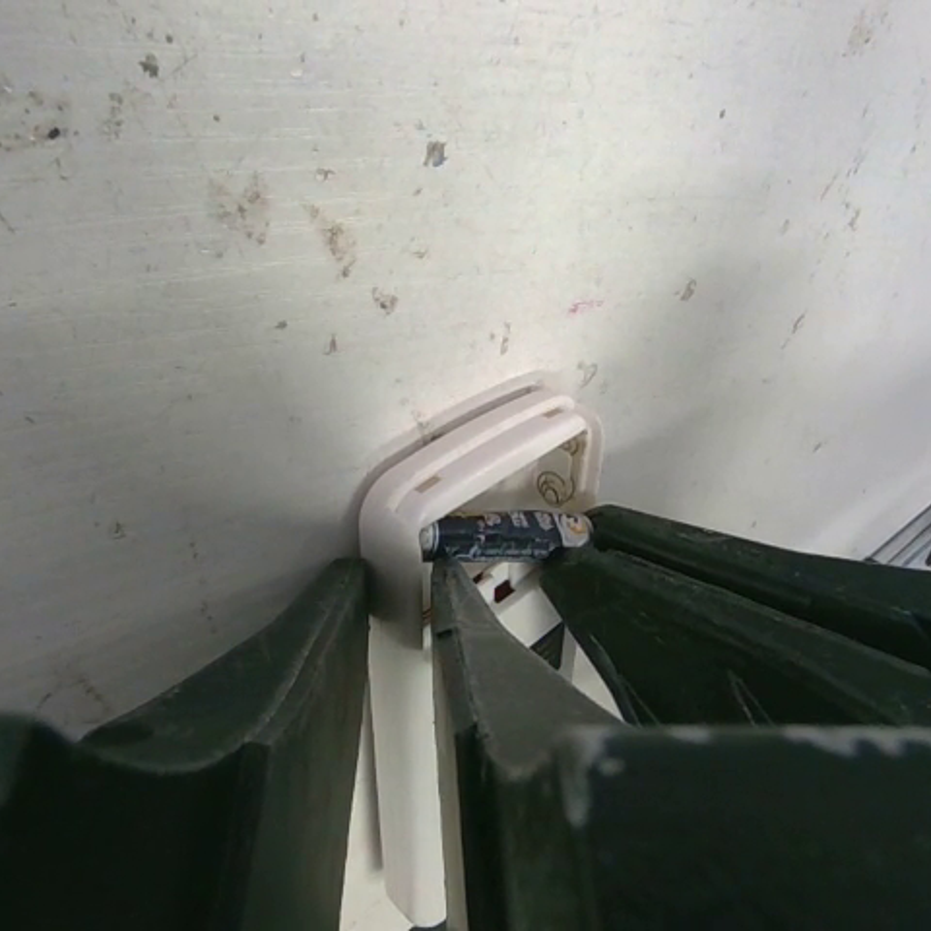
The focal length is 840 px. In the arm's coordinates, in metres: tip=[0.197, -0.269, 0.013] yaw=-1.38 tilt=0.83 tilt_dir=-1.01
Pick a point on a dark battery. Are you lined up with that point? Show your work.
Dark battery: at (501, 534)
Where the gripper would land, going straight down: (397, 571)
Error right in the picture ~ 0.019 m
Error up in the picture ~ 0.002 m
Picture right, in the arm's axes = (cos(yaw), sin(yaw)) = (cos(-1.38), sin(-1.38)) = (0.190, -0.982)
Picture up, in the arm's axes = (-sin(yaw), cos(yaw)) = (0.982, 0.190)
Move = error right * picture right + error up * picture up = 0.019 * (0.190, -0.982) + 0.002 * (0.982, 0.190) = (0.006, -0.018) m
Target = tip + move = (0.197, -0.269) + (0.006, -0.018) = (0.203, -0.287) m
Distance to move = sqrt(0.006**2 + (-0.018)**2) = 0.019 m
Lined up (within 0.02 m)? 0.019 < 0.02, so yes
